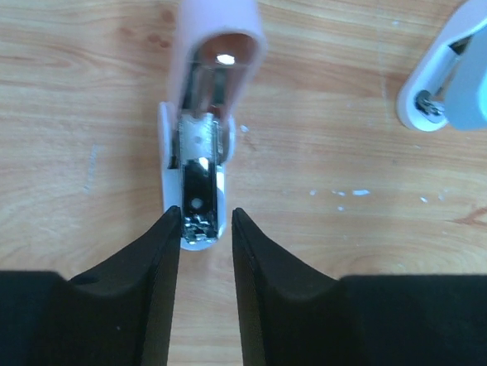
* **fingertips to the pink stapler (centimetres):** 7.7
